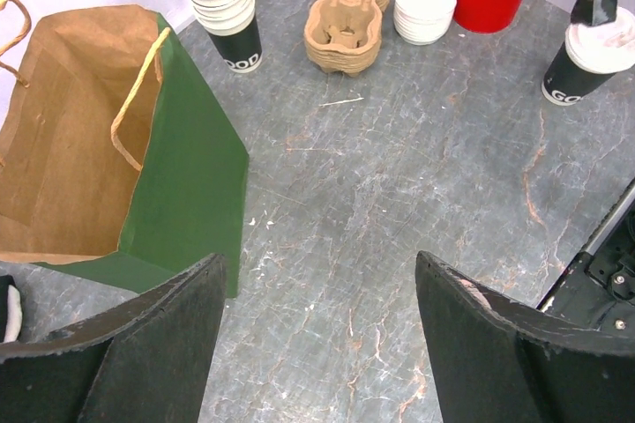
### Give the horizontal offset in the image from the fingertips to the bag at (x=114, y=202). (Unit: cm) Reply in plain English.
Close to 22.9 cm left.

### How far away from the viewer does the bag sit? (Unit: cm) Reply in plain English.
Estimated at 41.9 cm.

